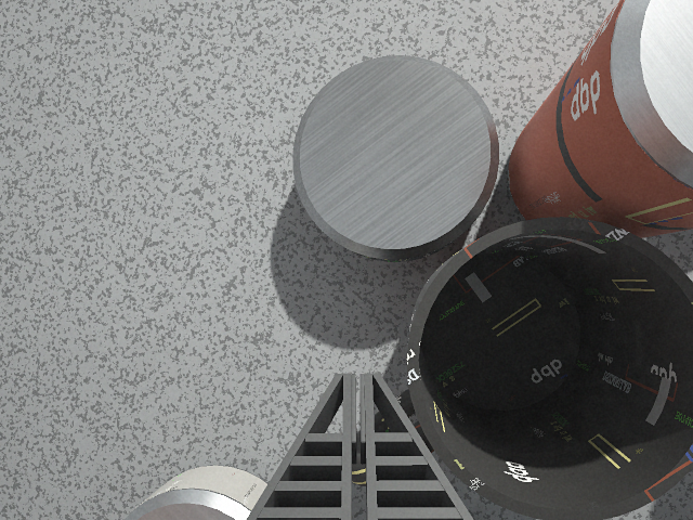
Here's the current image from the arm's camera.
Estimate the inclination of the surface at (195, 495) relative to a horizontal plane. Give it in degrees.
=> 47 deg.
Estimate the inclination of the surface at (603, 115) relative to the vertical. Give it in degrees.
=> 0 deg.
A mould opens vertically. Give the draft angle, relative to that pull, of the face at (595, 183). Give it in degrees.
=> 0 deg.
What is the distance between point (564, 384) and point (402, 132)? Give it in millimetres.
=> 129 mm.
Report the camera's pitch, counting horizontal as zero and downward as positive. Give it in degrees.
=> 82 deg.
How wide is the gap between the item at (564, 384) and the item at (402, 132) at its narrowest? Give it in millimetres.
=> 5 mm.
